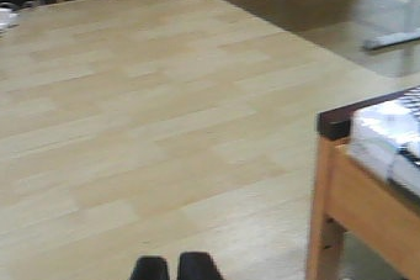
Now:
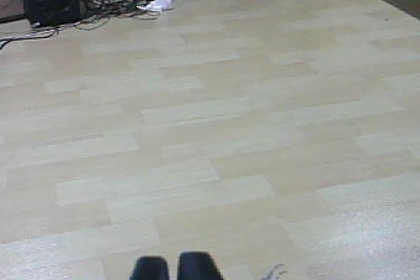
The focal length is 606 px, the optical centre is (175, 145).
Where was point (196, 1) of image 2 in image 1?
[42, 15]
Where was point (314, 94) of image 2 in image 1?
[170, 105]
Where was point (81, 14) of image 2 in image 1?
out of view
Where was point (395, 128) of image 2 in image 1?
[251, 133]
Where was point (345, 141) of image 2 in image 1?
[204, 152]
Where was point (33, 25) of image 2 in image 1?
out of view
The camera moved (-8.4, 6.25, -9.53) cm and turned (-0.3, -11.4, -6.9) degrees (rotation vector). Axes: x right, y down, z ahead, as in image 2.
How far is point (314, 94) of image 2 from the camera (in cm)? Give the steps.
Same point in image 1: (170, 105)
Lens distortion: small
Corrected for the turn = (170, 105) rotated by (0.3, 11.4, 6.9) degrees = (297, 108)
Parallax in x = 297 - 314 = -17 px
Pixels from centre = 297 - 175 = 122 px
Depth = (focal length · move right - pixels from centre · move ahead) / parallax = (606 · (-8.4) - 122 · (-9.53)) / (-17) = (-5090.4 - (-1162.66)) / (-17) = -3927.74 / (-17) = 231.0 cm
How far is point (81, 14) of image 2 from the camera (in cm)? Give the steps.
Same point in image 1: out of view, so can't triangulate
Estimated depth ≈ 292.3 cm
